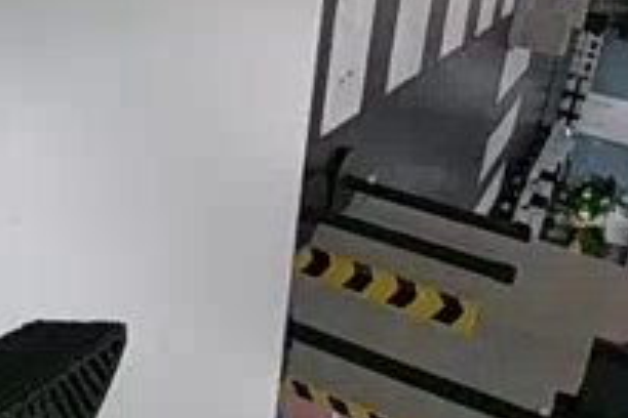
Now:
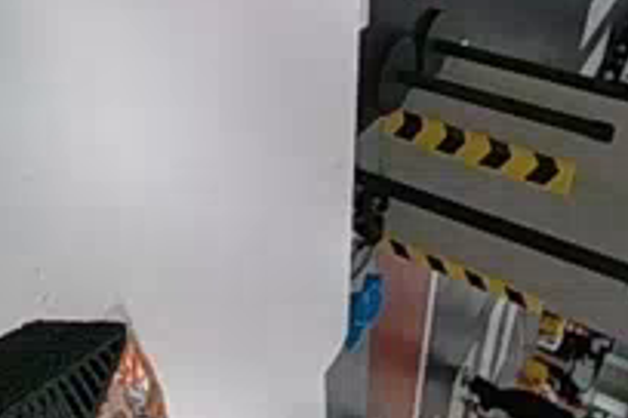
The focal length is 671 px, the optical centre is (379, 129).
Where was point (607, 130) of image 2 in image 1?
[509, 271]
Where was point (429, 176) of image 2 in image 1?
[336, 315]
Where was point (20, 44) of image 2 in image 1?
[7, 275]
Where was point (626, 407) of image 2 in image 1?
out of view
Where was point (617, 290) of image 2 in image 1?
out of view
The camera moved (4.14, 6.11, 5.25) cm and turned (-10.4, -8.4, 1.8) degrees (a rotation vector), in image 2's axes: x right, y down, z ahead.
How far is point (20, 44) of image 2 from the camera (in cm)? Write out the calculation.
Match in image 1: (7, 275)
Lens distortion: small
Without the rotation = (7, 275) rotated by (10.4, 8.4, -1.8) degrees = (136, 155)
Parallax in x = 136 − 20 = 116 px
Pixels from centre = 136 − 379 = -243 px
Depth = (focal length × move right − pixels from centre × move ahead) ÷ parallax = (671 × 4.14 − (-243) × 5.25) ÷ 116 = (2777.94 − (-1275.75)) ÷ 116 = 4053.69 ÷ 116 = 34.9 cm
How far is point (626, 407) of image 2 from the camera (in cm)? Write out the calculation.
Match in image 1: out of view, so can't triangulate
Depth by eye ≈ 1405.0 cm
